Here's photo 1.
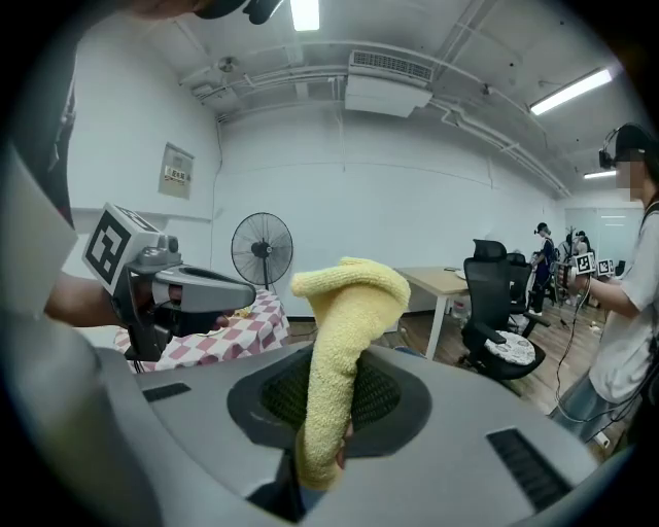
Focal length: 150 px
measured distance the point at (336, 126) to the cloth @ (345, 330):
2.4 m
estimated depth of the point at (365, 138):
1.7 m
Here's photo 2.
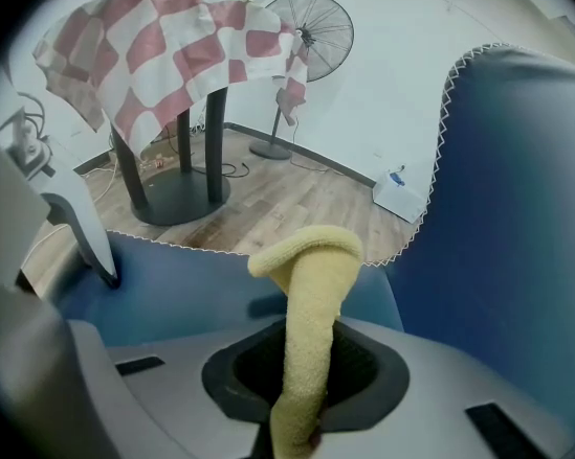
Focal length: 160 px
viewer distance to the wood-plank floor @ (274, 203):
1.0 m
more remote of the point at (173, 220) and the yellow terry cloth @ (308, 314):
the point at (173, 220)
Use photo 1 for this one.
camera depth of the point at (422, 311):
2.2 m
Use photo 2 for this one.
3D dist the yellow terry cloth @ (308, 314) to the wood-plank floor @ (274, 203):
0.9 m
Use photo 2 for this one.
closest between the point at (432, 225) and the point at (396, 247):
the point at (432, 225)
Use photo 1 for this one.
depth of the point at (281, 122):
1.6 m
